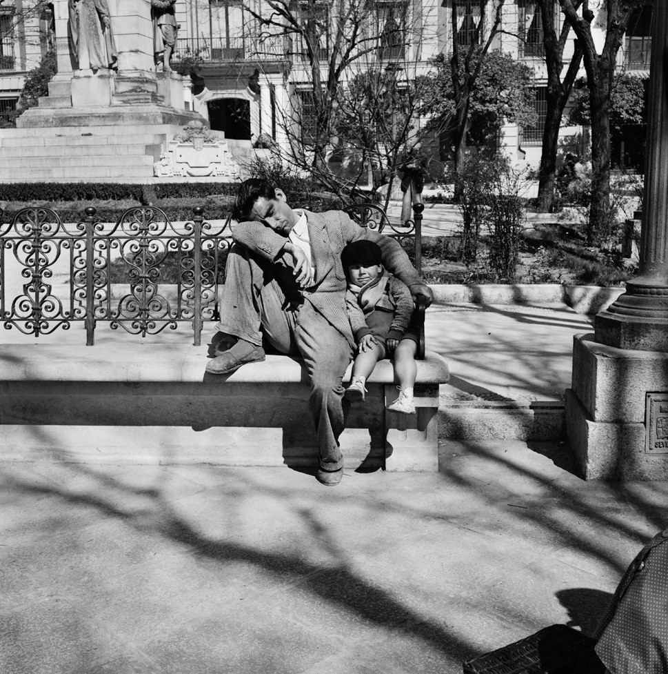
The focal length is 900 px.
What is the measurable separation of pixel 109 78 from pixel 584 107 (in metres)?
22.0

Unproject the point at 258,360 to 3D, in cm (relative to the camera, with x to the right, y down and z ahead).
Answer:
(-42, 13, 497)

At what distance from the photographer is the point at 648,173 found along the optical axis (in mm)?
4777

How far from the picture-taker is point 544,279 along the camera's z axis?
1158cm

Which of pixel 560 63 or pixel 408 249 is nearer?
pixel 408 249

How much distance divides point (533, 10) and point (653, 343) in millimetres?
40504

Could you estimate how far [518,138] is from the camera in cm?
4238

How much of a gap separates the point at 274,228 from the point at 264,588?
215cm

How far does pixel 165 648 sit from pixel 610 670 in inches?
62.5

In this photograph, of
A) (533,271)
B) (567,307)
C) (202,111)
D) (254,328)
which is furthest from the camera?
(202,111)

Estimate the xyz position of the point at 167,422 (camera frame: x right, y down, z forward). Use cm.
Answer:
(-96, 49, 516)

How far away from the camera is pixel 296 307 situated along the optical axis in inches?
200

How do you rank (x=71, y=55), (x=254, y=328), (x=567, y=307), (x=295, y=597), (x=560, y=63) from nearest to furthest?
(x=295, y=597)
(x=254, y=328)
(x=567, y=307)
(x=560, y=63)
(x=71, y=55)

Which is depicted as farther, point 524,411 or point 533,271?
point 533,271

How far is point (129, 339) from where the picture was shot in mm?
6133

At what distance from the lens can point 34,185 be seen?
2239cm

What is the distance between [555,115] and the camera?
20.1 metres

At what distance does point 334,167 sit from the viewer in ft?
101

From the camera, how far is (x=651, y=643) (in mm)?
2217

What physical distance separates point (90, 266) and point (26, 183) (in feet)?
61.6

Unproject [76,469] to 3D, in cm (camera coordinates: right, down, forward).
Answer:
(-146, 75, 507)

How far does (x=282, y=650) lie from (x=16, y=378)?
8.62 ft

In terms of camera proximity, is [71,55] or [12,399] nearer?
[12,399]
